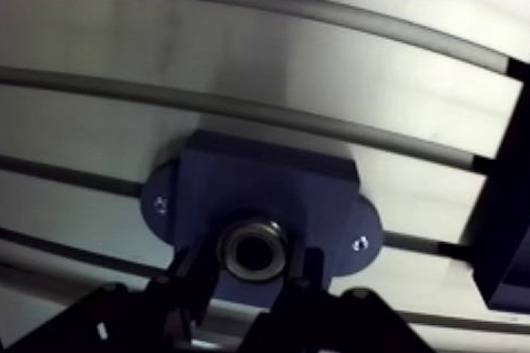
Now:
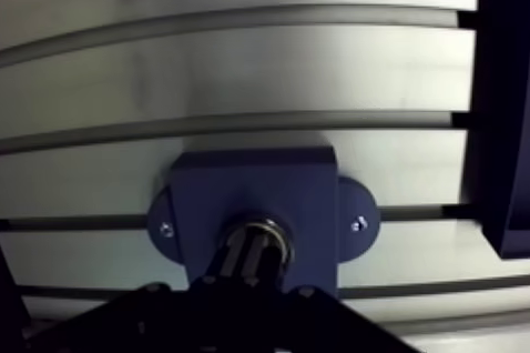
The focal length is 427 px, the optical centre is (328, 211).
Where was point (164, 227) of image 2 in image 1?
[158, 201]
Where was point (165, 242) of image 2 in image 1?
[156, 218]
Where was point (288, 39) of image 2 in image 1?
[337, 40]
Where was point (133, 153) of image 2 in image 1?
[141, 117]
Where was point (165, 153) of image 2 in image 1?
[177, 126]
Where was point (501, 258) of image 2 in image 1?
[488, 307]
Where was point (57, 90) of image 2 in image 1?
[74, 30]
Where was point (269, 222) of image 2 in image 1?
[273, 224]
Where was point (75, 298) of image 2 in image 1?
[45, 250]
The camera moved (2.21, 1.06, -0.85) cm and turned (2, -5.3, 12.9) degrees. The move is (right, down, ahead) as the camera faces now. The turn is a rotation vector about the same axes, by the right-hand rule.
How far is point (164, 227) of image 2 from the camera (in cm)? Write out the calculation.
In image 1: (158, 201)
Lens distortion: too large to triangulate
Depth ≈ 20.7 cm
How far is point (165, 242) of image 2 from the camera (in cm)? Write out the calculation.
In image 1: (156, 218)
Lens distortion: too large to triangulate
Depth ≈ 20.8 cm
